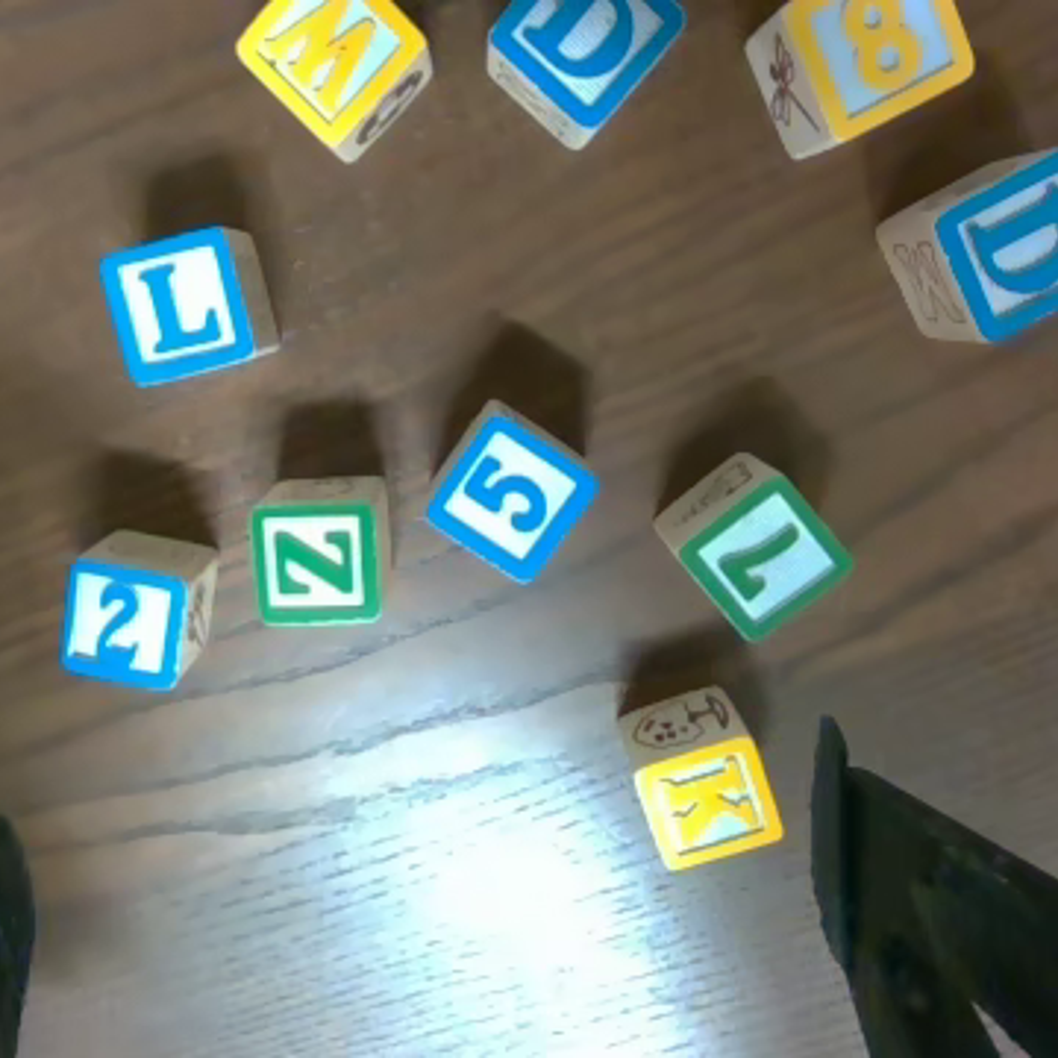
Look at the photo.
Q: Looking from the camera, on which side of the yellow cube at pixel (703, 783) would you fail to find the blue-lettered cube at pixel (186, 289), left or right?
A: right
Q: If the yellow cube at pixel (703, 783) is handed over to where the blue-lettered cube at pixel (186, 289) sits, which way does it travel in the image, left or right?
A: left
